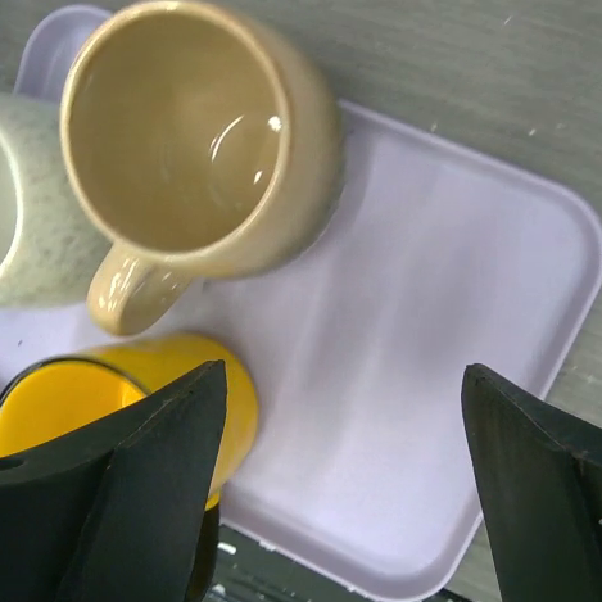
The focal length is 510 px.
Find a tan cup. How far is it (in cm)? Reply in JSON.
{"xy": [200, 134], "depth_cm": 22.7}
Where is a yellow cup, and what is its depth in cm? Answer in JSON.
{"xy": [90, 384], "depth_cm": 19.3}
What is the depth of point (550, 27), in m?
0.22
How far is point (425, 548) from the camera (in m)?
0.26
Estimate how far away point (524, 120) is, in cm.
22.9
